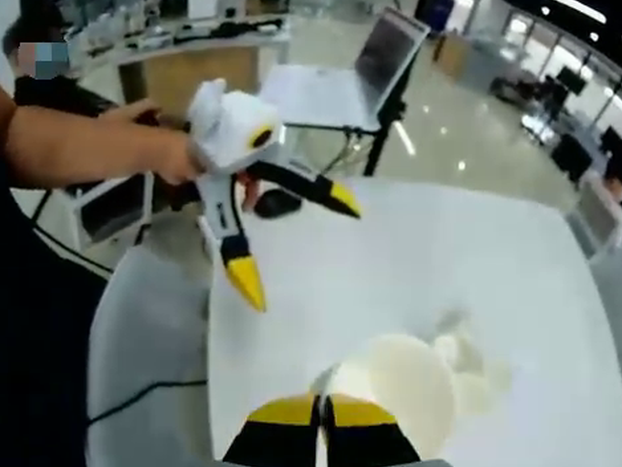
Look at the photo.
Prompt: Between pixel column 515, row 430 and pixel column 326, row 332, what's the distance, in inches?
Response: 17.3 in.

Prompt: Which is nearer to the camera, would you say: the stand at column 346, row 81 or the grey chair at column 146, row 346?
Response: The grey chair.

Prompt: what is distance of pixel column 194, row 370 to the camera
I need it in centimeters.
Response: 37.8 cm.

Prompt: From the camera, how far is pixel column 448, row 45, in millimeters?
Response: 3493 mm.

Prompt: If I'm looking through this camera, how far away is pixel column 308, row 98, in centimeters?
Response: 59.6 cm.

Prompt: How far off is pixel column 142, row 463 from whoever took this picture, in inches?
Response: 8.6 in.

